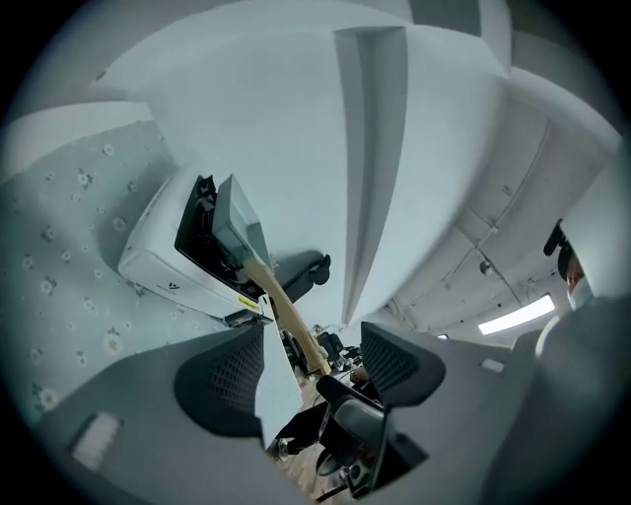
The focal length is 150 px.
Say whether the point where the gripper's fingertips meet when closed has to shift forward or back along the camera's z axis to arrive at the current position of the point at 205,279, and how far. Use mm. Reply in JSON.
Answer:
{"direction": "forward", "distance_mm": 57}

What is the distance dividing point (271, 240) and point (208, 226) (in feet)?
1.699

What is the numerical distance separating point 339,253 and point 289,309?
0.946 meters

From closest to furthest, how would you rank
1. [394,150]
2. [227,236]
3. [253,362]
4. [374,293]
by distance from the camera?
[253,362], [227,236], [394,150], [374,293]

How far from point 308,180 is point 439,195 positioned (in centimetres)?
94.2

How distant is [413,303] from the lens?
3.093 metres

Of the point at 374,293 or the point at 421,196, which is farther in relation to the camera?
the point at 374,293

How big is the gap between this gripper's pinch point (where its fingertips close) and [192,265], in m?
0.164

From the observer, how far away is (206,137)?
0.311 m

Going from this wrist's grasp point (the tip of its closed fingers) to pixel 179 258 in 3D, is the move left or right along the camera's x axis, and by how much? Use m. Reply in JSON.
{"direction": "left", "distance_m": 0.155}

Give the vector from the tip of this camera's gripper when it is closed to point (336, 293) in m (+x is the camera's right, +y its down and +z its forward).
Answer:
(0.258, 0.425, 1.608)

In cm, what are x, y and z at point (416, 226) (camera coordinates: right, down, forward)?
(77.5, -20.3, 99.2)

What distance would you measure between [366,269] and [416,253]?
833mm

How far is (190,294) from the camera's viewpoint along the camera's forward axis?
0.158 m

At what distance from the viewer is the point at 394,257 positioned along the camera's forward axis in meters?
1.265

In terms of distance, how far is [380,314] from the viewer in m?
3.994

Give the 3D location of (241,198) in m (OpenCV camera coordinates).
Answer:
(-0.177, -0.132, 0.328)

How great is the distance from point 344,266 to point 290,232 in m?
0.714

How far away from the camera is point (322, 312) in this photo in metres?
2.078

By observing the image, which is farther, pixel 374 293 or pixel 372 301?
pixel 372 301

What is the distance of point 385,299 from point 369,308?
1.576ft

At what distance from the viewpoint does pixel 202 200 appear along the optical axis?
0.752 feet

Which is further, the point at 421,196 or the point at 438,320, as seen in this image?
the point at 438,320

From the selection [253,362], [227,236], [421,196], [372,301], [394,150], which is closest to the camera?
[253,362]

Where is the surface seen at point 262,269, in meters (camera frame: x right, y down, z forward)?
(-0.071, 0.023, 0.198)

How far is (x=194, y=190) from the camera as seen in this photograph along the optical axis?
21.2 centimetres

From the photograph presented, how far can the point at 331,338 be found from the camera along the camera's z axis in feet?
6.776
